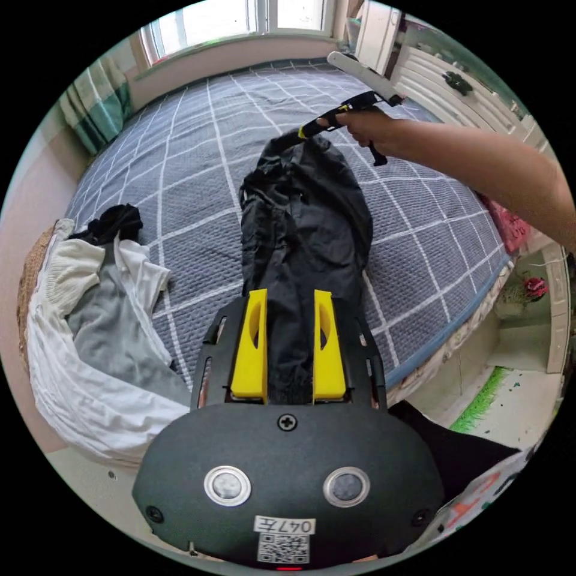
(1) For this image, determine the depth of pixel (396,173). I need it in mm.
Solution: approximately 363 mm
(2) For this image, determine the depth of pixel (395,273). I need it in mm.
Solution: approximately 306 mm
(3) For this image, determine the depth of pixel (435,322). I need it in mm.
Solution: approximately 288 mm
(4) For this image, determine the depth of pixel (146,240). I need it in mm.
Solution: approximately 289 mm
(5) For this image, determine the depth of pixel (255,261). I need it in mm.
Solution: approximately 256 mm
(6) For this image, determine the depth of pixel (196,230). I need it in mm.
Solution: approximately 303 mm
